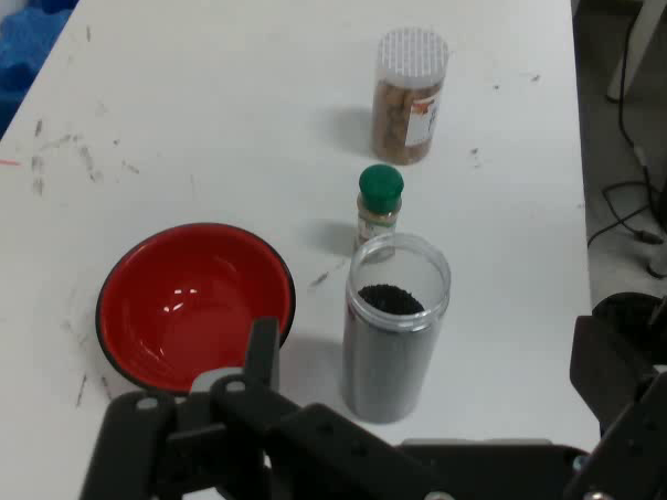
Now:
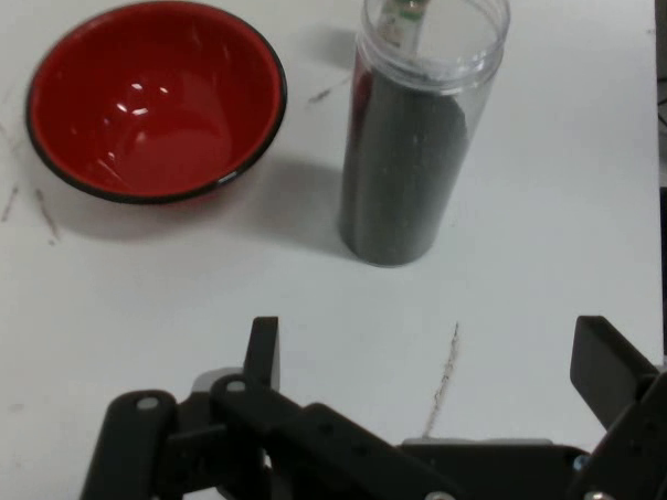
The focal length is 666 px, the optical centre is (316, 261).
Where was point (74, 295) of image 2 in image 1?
hidden
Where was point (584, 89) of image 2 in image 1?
[528, 261]
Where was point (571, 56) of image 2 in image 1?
[516, 233]
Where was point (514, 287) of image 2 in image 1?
[483, 436]
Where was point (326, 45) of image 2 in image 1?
[321, 235]
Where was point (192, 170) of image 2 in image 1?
[223, 352]
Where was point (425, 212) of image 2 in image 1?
[407, 390]
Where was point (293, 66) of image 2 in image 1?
[296, 255]
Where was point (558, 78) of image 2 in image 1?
[507, 253]
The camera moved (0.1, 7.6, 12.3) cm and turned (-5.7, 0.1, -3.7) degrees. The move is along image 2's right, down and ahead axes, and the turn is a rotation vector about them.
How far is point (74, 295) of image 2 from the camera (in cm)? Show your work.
Match in image 1: hidden, so can't triangulate
Estimated depth ≈ 41.0 cm
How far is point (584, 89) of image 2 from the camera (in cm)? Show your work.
Match in image 1: (528, 261)
Lens distortion: small
Without the rotation = (528, 261) rotated by (5.7, -0.1, 3.7) degrees = (529, 208)
Disparity in y = 208 − 89 = 119 px
Pixels from centre = 208 − 261 = -53 px
Depth = (focal length × move down − pixels from centre × move ahead) / disparity = (666 × 7.6 − (-53) × 12.3) / 119 = (5061.6 − (-651.9)) / 119 = 5713.5 / 119 = 48.0 cm
